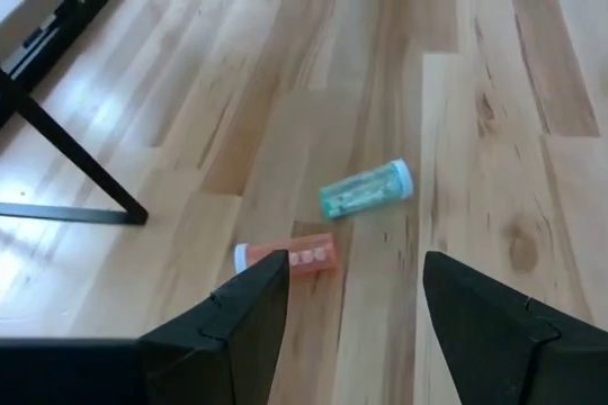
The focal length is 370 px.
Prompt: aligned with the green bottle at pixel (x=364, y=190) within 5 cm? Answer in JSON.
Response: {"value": true}

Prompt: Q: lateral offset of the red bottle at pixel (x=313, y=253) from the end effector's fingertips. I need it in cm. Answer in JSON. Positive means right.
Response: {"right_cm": -2.1}

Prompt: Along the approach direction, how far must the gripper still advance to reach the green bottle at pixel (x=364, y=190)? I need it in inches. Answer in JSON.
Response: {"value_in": 5.6}

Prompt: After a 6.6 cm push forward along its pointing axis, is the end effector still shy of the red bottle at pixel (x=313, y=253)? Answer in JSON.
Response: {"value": true}

